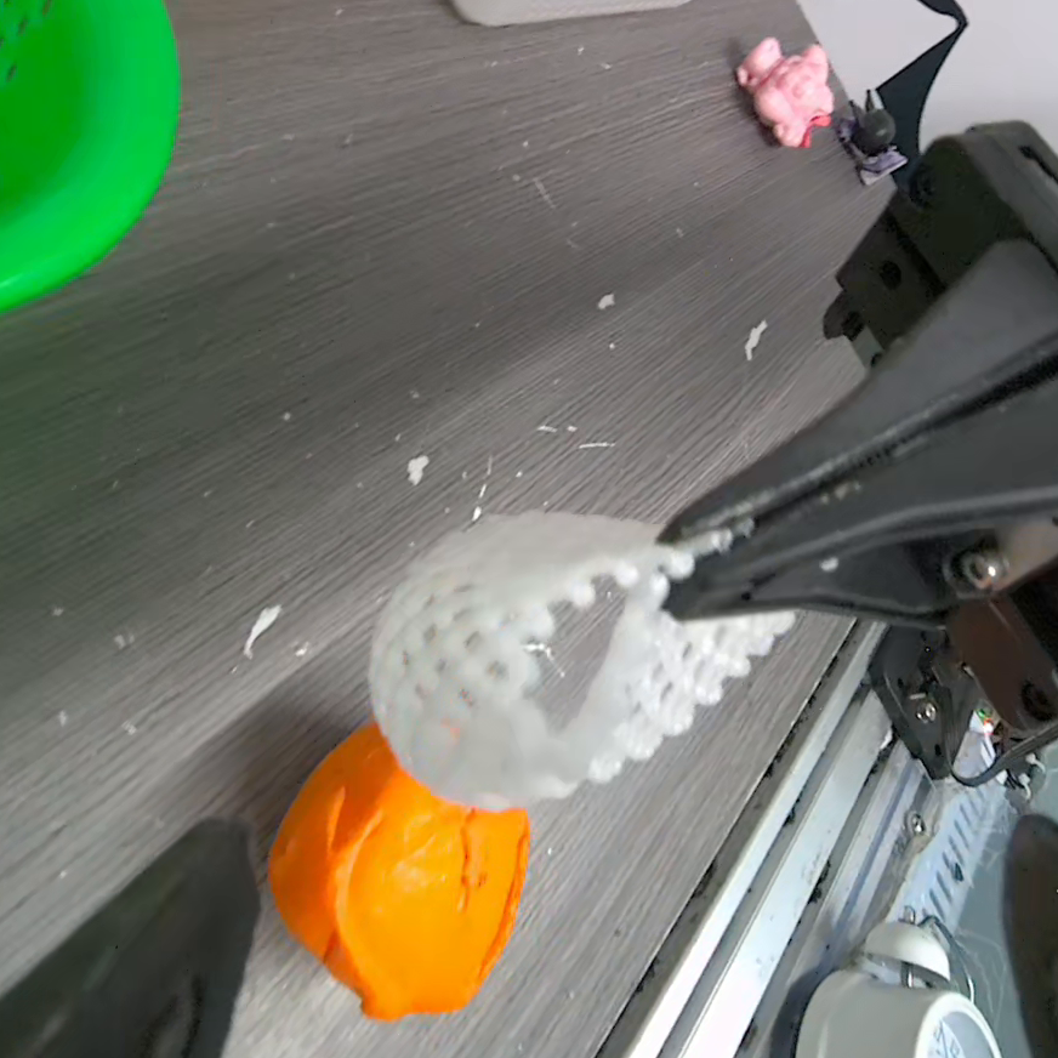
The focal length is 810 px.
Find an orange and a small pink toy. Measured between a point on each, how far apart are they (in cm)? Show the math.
Orange: at (396, 869), depth ≈ 19.3 cm
Small pink toy: at (792, 95), depth ≈ 52.8 cm
Gap across the image ≈ 33.9 cm
Depth gap = 52.8 − 19.3 = 33.5 cm
Distance = √(gap across the image² + depth gap²) = √(33.9² + 33.5²) = 47.7 cm
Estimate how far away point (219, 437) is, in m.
0.26
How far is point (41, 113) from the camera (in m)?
0.19
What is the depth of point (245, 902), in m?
0.10
